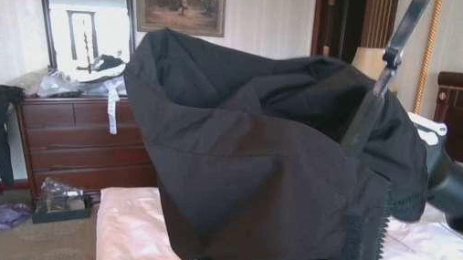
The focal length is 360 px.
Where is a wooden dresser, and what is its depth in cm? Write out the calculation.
Location: (69, 146)
Opposite edges: (78, 97), (95, 201)
Size in the image = sqrt((95 - 78)^2 + (201 - 97)^2) = 105 px
Actual size ≈ 86.5 cm
Depth = focal length * actual size / size in the image = 360 * 86.5 / 105 = 296.6 cm
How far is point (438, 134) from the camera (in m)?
0.329
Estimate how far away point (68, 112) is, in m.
2.822
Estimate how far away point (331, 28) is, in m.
3.696
